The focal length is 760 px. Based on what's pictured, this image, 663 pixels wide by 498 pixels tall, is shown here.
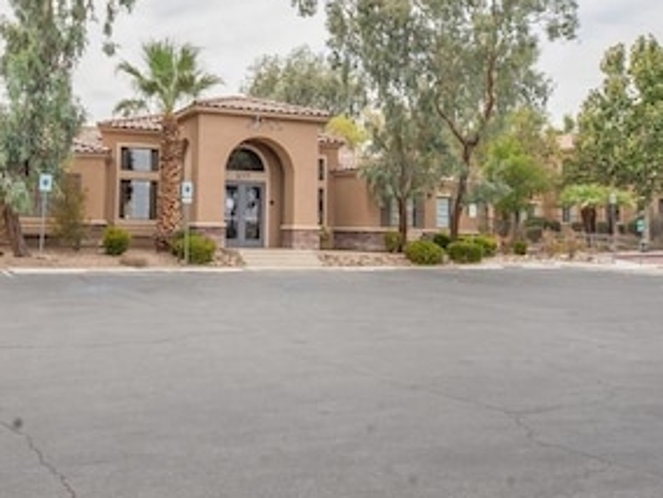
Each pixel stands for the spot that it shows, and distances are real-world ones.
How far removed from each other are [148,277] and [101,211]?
1057cm

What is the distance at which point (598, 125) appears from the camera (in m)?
46.6

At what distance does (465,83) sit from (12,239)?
738 inches

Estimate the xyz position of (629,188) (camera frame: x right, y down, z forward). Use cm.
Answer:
(1662, -367, 4667)

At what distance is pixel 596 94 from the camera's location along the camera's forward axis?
47.7 metres

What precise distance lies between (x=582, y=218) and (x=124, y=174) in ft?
115

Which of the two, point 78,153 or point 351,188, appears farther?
point 351,188

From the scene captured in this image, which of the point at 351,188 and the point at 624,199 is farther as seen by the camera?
the point at 624,199

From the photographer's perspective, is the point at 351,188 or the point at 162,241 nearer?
the point at 162,241

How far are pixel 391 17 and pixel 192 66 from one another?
9.35 m

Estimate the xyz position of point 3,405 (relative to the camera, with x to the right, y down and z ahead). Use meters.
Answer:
(-2.72, 1.30, 6.06)

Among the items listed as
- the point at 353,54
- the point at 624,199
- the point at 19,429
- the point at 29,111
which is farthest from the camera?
the point at 624,199

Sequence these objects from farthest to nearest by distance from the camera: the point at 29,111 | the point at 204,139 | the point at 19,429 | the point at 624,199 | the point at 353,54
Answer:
the point at 624,199, the point at 353,54, the point at 204,139, the point at 29,111, the point at 19,429

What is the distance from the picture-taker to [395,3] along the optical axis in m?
30.0

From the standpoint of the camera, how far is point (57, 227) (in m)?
26.8

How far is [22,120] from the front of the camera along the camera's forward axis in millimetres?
23018

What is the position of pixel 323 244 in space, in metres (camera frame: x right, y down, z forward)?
(-0.50, -0.27, 34.34)

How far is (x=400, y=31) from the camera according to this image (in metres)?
31.5

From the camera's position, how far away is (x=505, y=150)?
43.5 meters

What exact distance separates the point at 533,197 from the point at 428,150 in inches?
722

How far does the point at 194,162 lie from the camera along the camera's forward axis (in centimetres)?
2841

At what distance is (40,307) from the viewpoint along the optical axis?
12750mm

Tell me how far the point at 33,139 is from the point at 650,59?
117 feet
